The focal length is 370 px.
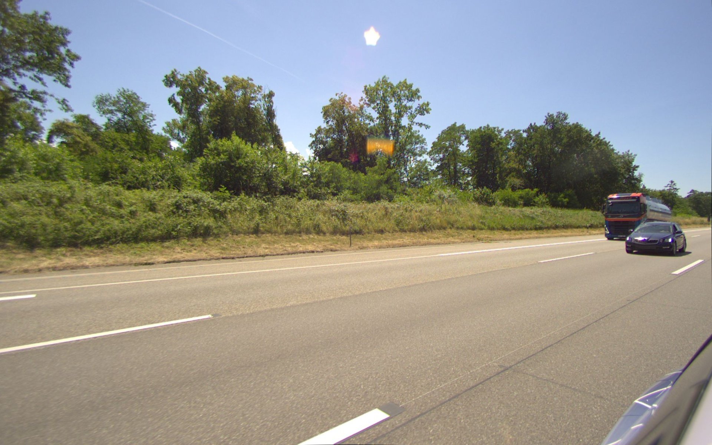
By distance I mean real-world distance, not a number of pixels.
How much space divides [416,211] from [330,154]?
24.5 m

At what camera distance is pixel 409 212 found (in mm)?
24757

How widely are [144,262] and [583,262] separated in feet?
47.8

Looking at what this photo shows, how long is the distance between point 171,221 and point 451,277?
438 inches

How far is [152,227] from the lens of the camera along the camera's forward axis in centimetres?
1426

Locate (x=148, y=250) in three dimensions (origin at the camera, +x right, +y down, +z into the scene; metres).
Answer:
(-7.15, 1.11, 12.97)

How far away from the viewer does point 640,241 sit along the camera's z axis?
54.9 ft

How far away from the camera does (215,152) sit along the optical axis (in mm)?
20149

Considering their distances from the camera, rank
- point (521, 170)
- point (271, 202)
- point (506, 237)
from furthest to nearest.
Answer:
point (521, 170) → point (506, 237) → point (271, 202)

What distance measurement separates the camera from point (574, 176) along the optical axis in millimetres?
67575

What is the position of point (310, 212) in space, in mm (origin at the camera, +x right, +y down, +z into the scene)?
(-2192, -315, 19956)

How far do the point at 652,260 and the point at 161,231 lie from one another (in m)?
18.2

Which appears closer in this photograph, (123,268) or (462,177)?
(123,268)

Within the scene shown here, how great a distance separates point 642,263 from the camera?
12538mm

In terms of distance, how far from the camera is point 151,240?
13760mm

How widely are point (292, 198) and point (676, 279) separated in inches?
642

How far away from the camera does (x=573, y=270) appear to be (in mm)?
10516

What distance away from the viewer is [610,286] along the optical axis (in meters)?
8.16

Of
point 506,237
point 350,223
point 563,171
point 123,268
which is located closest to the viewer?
point 123,268

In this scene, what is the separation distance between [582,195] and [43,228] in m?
74.4

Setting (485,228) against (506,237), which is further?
(485,228)

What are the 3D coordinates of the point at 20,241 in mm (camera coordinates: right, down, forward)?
(-10375, 700, 11559)

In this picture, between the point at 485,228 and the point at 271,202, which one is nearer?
the point at 271,202
